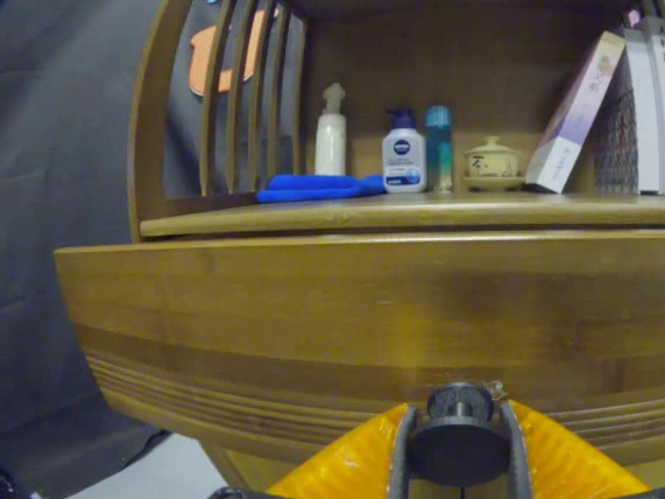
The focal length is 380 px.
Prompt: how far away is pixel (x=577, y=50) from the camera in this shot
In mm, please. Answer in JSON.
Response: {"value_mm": 412}

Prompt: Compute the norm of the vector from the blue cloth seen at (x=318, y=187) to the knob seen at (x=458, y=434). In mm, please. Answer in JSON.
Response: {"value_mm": 393}

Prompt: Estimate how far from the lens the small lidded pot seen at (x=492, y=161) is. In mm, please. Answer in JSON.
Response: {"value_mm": 432}

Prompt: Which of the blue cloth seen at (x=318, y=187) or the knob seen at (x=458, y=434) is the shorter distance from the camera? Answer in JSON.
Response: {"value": "knob"}

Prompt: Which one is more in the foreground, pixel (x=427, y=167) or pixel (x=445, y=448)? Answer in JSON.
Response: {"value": "pixel (x=445, y=448)"}

